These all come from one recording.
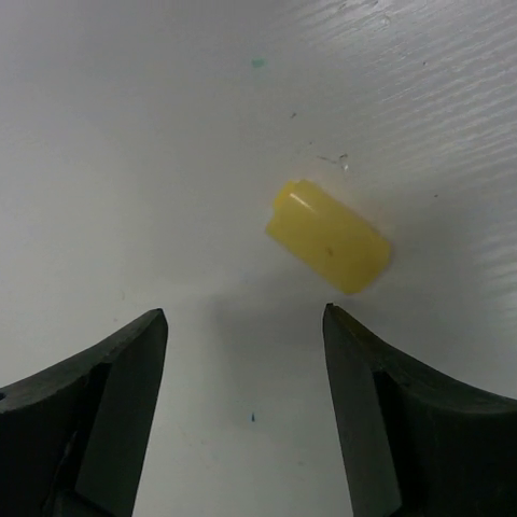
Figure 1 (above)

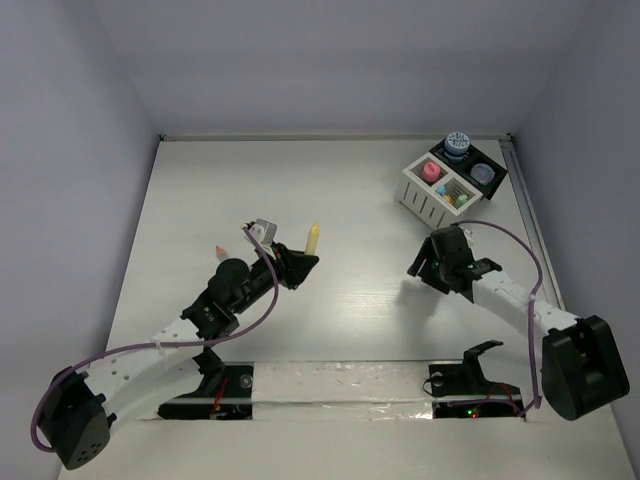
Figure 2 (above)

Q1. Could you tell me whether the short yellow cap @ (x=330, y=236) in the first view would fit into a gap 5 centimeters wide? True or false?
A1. True.

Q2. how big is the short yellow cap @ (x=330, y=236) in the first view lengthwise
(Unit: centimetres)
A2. ~4.8 centimeters.

